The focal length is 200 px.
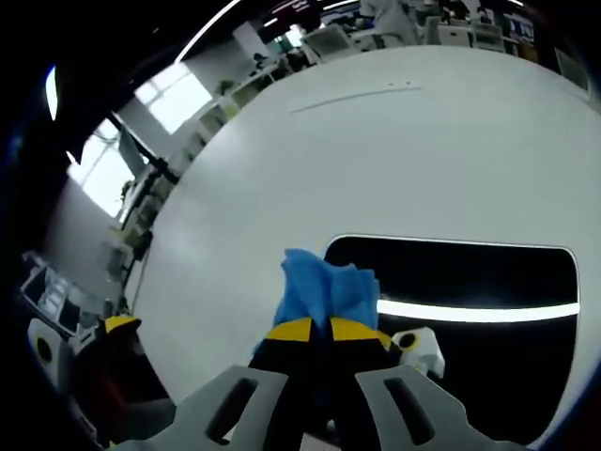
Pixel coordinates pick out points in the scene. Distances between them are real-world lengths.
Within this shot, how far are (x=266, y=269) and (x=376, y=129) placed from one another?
0.221 m

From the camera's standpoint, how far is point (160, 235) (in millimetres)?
403

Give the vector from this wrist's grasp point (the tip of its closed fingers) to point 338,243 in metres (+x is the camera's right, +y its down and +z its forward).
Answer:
(0.011, -0.044, 0.034)

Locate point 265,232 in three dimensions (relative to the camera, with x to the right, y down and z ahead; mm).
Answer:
(-51, 2, 216)

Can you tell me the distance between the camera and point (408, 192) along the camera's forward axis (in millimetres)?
161

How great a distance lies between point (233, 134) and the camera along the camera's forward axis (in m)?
0.526

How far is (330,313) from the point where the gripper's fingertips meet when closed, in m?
0.020

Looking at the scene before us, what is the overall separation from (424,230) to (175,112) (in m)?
5.300

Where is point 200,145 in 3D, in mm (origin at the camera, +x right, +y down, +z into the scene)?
(-2687, -2070, 3941)

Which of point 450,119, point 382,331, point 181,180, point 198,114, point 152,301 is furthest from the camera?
point 198,114

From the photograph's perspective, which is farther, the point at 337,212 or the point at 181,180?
the point at 181,180

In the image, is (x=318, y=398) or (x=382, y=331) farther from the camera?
(x=382, y=331)

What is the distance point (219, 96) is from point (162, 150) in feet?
5.972

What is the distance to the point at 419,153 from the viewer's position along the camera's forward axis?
177 millimetres

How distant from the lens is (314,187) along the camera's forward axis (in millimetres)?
218

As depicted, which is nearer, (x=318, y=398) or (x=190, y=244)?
(x=318, y=398)

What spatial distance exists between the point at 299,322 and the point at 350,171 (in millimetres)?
164

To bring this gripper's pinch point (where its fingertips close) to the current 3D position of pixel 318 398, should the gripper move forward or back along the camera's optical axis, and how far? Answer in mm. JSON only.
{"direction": "back", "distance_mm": 50}

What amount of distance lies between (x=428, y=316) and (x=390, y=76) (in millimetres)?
471

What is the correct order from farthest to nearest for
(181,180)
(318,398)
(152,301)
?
1. (181,180)
2. (152,301)
3. (318,398)

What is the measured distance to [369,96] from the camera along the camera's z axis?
0.293 meters

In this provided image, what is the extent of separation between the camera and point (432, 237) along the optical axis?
0.131 meters

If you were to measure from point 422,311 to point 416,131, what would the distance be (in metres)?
0.205

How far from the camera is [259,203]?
249mm

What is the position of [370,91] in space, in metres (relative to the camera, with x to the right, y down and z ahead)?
(0.116, -0.271, 0.304)

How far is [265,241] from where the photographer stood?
20.7cm

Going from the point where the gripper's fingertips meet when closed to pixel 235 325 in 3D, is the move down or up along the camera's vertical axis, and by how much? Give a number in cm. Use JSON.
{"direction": "down", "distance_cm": 3.8}
